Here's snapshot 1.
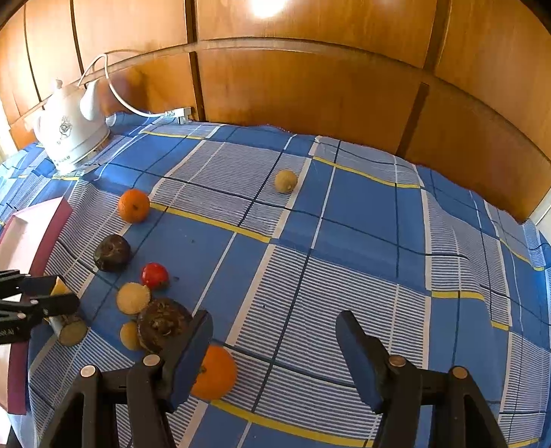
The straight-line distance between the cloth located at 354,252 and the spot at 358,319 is 7.0 centimeters.
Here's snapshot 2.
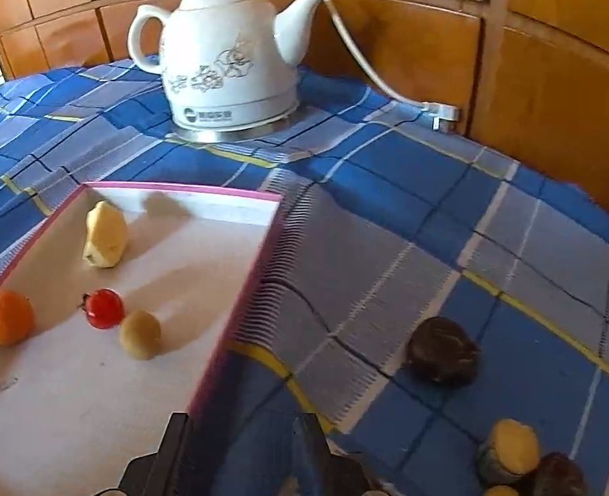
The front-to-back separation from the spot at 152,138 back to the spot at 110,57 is 33.5 centimeters.
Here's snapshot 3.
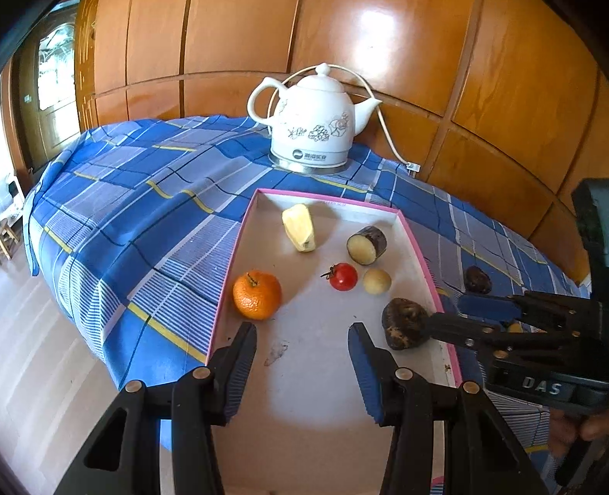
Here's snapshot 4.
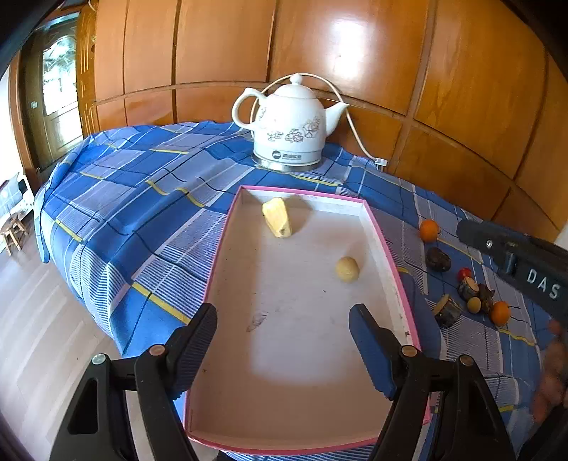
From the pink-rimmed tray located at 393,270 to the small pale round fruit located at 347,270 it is 5.5 centimeters.
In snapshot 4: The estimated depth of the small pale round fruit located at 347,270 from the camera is 21.8 centimeters.
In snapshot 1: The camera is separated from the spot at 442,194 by 30.2 centimeters.
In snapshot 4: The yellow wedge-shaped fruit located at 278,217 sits 25.5 centimeters from the camera.
